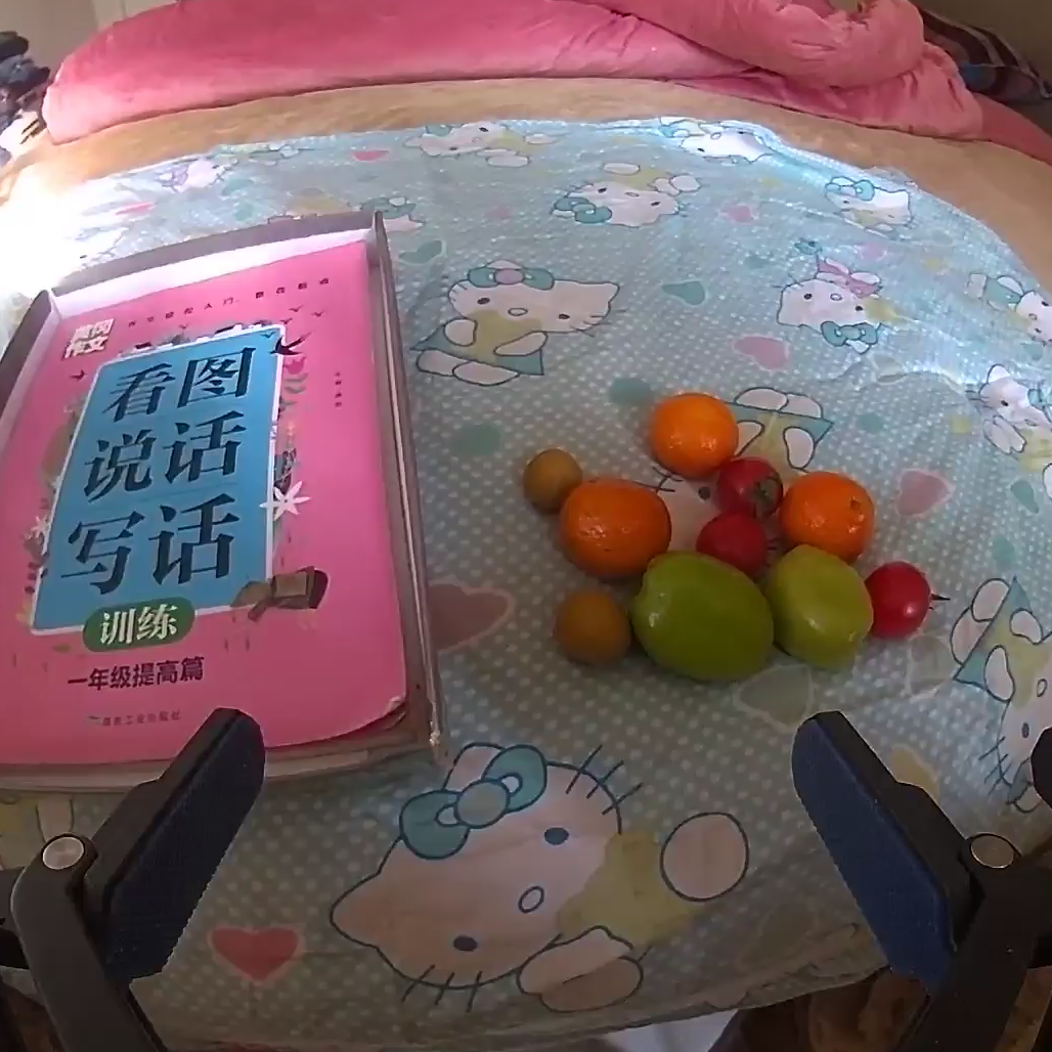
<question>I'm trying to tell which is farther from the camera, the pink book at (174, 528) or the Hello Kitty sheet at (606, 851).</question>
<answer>the pink book</answer>
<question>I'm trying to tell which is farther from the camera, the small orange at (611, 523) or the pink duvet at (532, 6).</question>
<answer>the pink duvet</answer>
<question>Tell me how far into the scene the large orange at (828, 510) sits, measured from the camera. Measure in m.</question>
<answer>about 0.236 meters</answer>
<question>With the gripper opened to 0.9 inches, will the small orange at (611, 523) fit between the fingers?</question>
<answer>no</answer>
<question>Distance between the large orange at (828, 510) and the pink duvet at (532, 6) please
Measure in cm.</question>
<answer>about 77.3 centimeters</answer>
